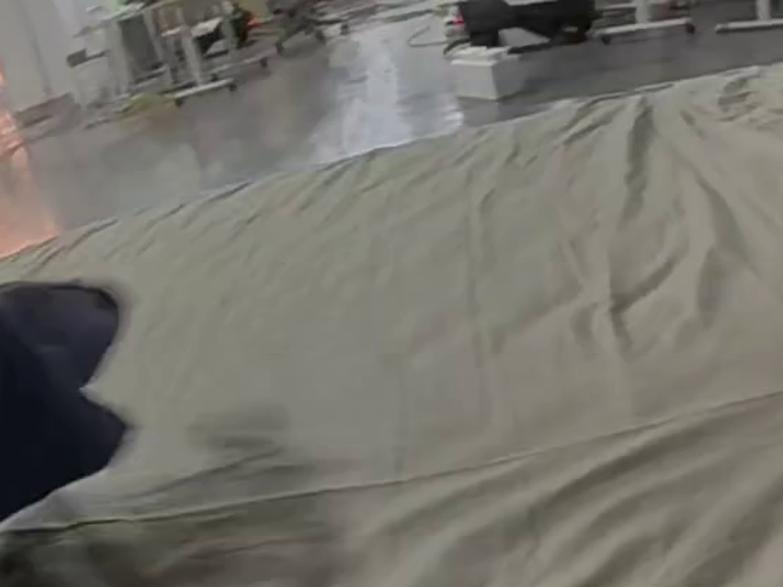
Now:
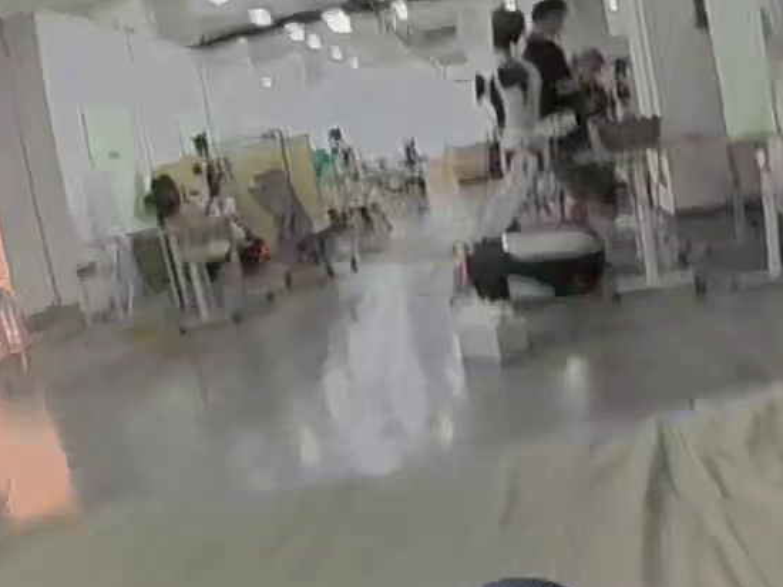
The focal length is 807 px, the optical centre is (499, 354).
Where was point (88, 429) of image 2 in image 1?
[87, 206]
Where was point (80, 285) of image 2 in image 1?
[71, 74]
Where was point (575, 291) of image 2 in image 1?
[568, 38]
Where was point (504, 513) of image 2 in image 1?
[507, 156]
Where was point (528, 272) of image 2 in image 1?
[521, 22]
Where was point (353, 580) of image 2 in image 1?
[381, 208]
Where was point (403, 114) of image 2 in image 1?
out of view
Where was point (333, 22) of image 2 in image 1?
out of view
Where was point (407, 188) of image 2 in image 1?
out of view
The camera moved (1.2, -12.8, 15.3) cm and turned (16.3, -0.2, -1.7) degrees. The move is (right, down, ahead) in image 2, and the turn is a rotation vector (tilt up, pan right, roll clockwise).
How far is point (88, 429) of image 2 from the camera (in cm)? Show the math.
In image 1: (87, 206)
Lens distortion: too large to triangulate
Depth ≈ 342.4 cm
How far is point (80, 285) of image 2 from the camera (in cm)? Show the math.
In image 1: (71, 74)
Lens distortion: too large to triangulate
Depth ≈ 651.0 cm
